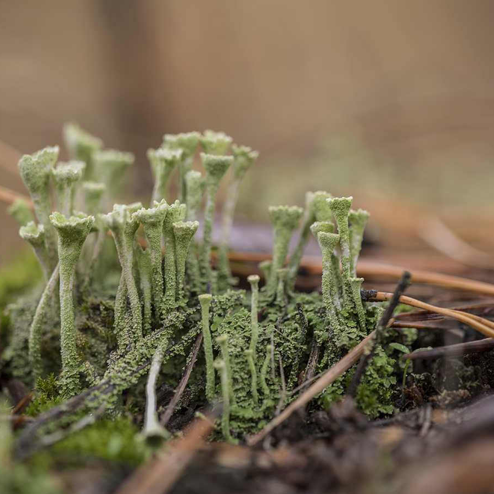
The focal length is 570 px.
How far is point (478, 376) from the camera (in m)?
0.061
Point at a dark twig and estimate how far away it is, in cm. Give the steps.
Position in the image: (378, 333)
Endpoints: (348, 396), (408, 271)
Size in the image = √((408 − 348)² + (396 − 271)²) = 139 px
Physical size ≈ 1.4 cm
Distance from the camera = focal length × physical size ÷ size in the image = 570 × 1.4 ÷ 139 = 5.7 cm
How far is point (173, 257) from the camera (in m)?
0.063
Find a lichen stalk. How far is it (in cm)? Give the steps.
Position in the image: (67, 270)
Endpoints: (68, 396), (69, 217)
Size in the image = √((69 − 68)² + (396 − 217)²) = 179 px
Physical size ≈ 1.9 cm
Distance from the camera = focal length × physical size ÷ size in the image = 570 × 1.9 ÷ 179 = 6.1 cm
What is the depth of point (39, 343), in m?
0.065
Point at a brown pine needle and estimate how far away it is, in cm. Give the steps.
Position in the image: (313, 389)
Endpoints: (250, 445), (374, 334)
Size in the image = √((374 − 250)² + (445 − 334)²) = 166 px
Physical size ≈ 1.7 cm
Distance from the camera = focal length × physical size ÷ size in the image = 570 × 1.7 ÷ 166 = 5.8 cm
